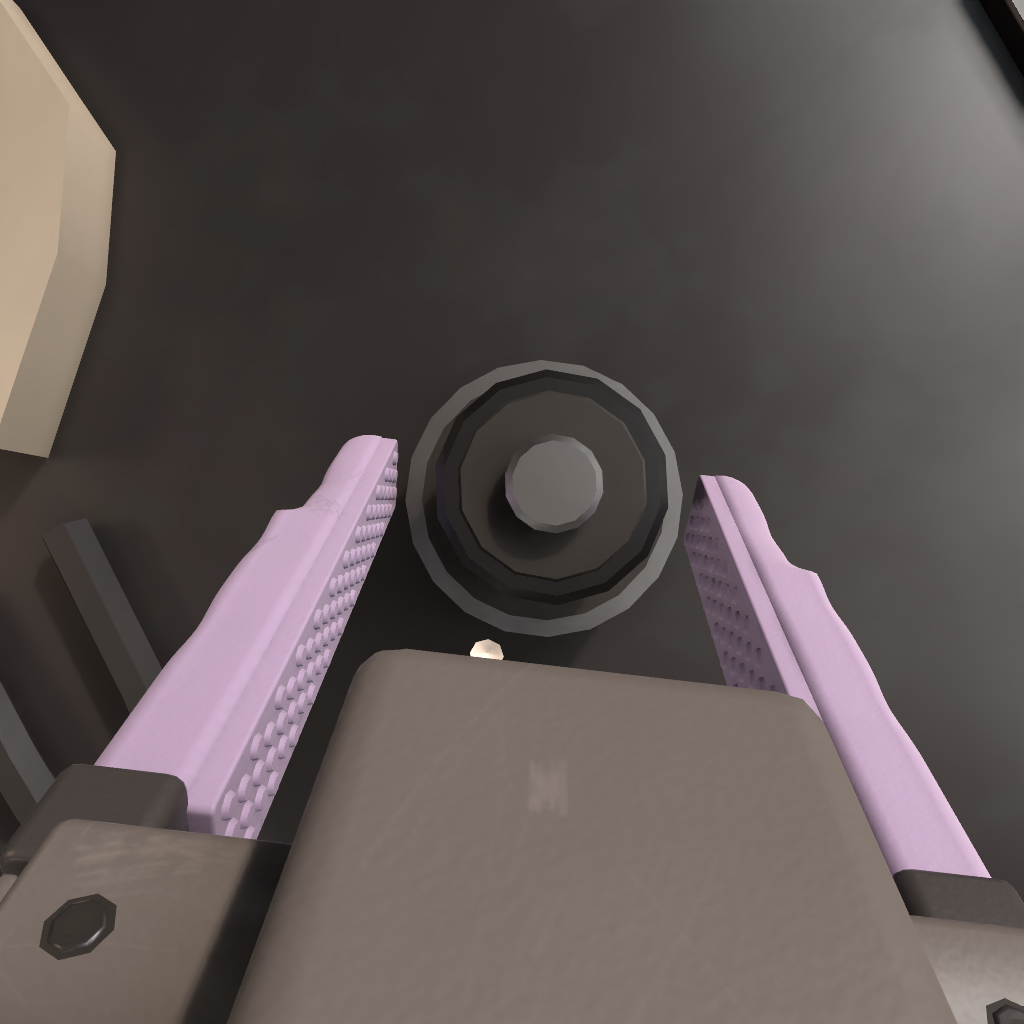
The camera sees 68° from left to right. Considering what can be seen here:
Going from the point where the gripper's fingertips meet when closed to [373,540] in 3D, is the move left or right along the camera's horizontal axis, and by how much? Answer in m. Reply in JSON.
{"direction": "left", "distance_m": 0.034}

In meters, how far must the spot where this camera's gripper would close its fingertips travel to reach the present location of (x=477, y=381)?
0.044

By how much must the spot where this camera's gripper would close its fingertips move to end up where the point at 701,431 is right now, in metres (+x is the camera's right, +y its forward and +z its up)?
(0.051, 0.063, 0.020)

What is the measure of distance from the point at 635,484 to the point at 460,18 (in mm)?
177

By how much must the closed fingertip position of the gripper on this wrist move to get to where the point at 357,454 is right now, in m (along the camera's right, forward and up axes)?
(-0.038, -0.015, 0.007)

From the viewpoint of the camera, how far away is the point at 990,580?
23.0cm

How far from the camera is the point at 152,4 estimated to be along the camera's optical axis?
0.776 feet

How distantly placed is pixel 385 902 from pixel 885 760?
0.252 ft

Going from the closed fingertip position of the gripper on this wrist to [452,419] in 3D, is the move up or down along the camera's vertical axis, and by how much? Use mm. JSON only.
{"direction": "up", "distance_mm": 19}

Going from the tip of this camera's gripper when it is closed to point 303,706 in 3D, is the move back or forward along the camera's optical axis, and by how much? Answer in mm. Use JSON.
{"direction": "back", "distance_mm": 63}

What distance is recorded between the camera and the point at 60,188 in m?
0.208

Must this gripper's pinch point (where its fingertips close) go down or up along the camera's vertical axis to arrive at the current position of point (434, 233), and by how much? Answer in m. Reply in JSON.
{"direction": "up", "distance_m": 0.081}

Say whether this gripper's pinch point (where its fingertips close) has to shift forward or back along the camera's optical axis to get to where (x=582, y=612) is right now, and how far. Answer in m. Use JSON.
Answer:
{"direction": "forward", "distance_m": 0.027}

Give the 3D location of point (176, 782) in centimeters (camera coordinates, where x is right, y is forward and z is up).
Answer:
(-3.3, 7.5, -2.7)

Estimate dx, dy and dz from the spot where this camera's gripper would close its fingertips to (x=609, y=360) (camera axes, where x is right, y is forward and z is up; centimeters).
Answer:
(2.3, 6.4, 4.2)

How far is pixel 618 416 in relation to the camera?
0.152 meters

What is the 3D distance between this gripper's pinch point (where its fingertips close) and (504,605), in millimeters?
40

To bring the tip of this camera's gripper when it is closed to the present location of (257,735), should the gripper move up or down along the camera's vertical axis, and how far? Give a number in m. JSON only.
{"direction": "down", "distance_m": 0.031}

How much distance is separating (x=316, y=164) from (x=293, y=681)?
0.191m

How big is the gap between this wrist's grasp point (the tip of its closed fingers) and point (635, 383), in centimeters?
7.9
